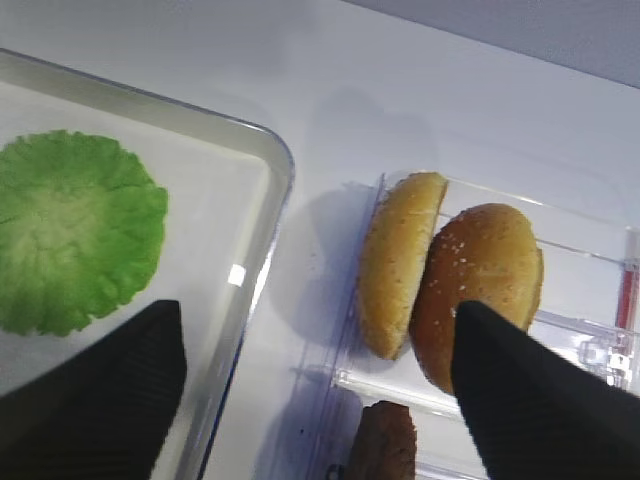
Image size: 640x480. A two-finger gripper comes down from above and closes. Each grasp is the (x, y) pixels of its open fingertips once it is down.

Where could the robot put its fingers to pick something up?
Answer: [[336, 244], [431, 274]]

